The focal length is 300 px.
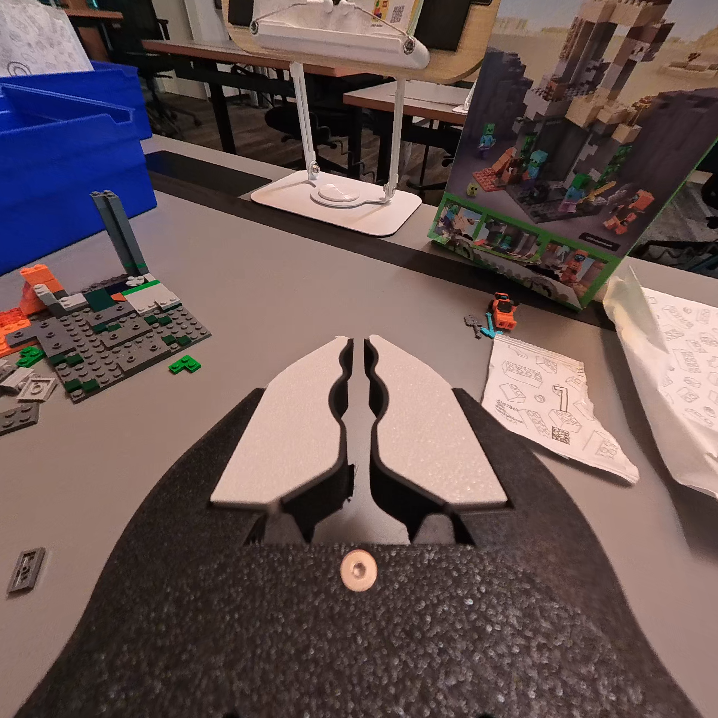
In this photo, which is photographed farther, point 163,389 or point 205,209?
point 205,209

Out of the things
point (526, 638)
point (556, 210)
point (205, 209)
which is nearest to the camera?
point (526, 638)

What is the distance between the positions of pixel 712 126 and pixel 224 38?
5.765m

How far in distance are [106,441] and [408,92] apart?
193.8cm

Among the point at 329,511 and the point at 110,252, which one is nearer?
the point at 329,511

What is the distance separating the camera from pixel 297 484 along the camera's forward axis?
67mm

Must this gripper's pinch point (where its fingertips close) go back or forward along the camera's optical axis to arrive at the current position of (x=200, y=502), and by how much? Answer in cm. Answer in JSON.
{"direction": "back", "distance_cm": 8.0}

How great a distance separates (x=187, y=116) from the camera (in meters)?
3.652

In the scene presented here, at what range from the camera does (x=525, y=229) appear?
11.99 inches

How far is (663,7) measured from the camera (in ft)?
0.639

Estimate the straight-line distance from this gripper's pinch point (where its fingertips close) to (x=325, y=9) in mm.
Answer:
393

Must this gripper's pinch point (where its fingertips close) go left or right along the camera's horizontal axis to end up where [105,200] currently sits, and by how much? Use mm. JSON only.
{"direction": "left", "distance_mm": 207}

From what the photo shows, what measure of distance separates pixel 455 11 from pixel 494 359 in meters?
0.322

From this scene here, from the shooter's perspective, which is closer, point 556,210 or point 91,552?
point 91,552

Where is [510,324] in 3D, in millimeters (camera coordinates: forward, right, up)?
(276, 139, 32)

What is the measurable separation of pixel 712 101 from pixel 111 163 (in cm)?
52.6

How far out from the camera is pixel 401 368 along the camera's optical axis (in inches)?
4.12

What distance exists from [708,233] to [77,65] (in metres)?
3.547

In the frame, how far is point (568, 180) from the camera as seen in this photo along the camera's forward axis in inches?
10.46

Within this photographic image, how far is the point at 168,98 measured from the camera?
4.191m

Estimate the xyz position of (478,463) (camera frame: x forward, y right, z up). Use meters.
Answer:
(0.072, 0.028, -0.025)

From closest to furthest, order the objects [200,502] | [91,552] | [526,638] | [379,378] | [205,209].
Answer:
[526,638], [200,502], [379,378], [91,552], [205,209]

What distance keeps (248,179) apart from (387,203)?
234 millimetres

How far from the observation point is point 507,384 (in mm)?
231

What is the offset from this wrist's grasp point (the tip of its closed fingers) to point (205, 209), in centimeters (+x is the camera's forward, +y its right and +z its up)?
(26.5, -20.8, 19.5)

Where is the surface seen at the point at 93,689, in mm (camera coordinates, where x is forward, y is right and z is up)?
(38, -34, -42)

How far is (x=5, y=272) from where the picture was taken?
0.943ft
